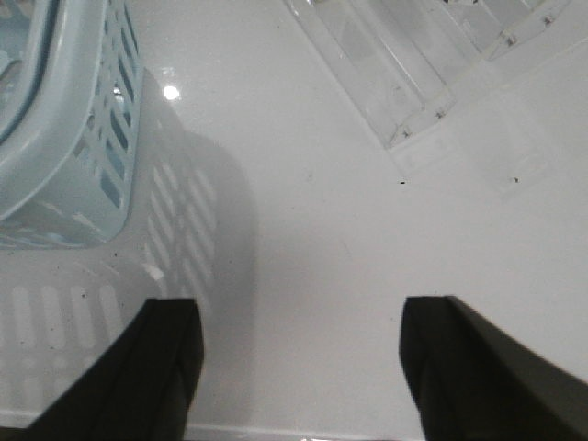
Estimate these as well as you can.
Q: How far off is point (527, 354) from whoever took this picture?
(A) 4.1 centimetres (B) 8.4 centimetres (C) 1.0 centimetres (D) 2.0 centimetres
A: B
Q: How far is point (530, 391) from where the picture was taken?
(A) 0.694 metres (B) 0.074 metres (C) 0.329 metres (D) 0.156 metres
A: B
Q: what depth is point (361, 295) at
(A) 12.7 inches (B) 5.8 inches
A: A
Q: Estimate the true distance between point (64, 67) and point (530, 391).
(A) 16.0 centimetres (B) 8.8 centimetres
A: A
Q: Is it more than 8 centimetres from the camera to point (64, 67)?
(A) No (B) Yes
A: B
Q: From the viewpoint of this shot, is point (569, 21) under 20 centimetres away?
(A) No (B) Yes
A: A
